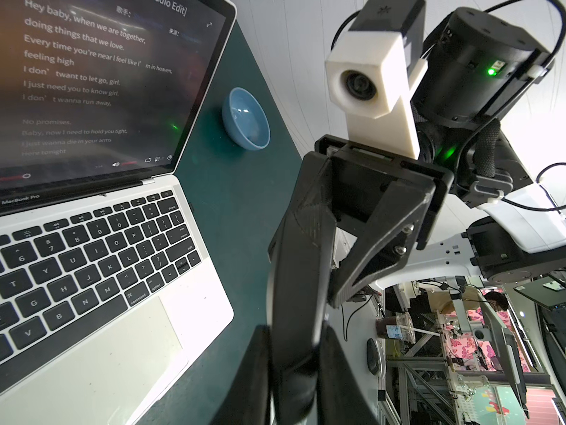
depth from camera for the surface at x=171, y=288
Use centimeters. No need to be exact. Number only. 30
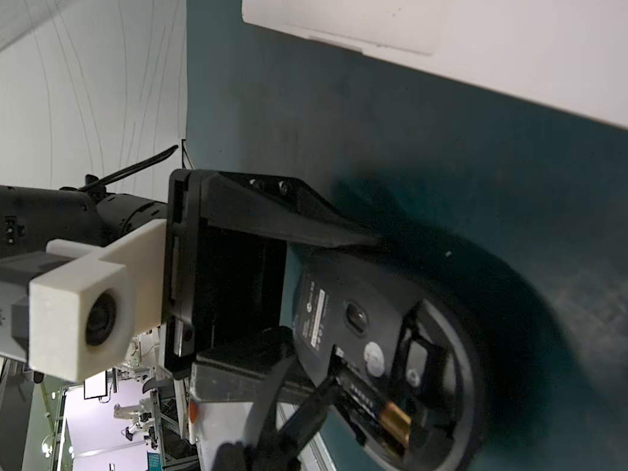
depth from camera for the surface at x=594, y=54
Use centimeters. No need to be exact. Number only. 10
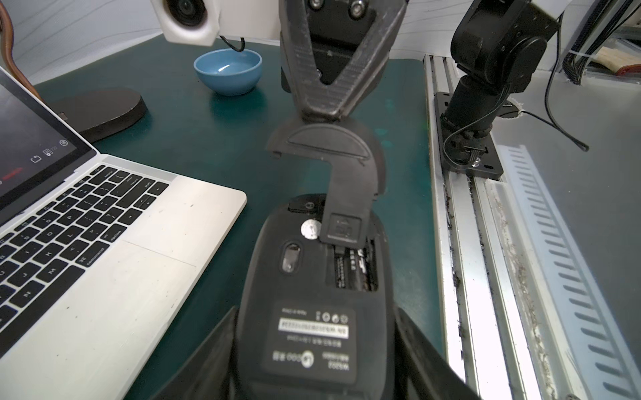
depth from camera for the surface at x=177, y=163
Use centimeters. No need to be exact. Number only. 28
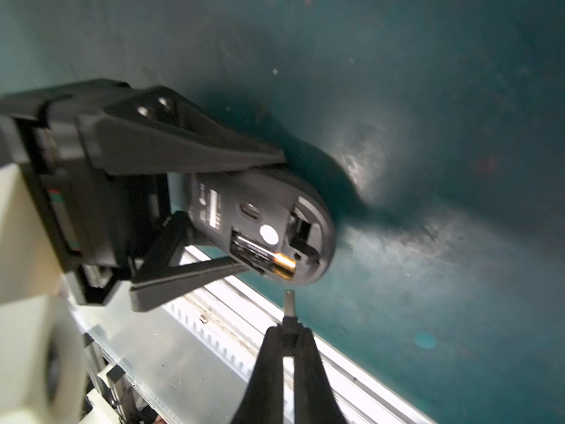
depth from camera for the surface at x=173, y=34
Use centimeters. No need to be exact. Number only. 14
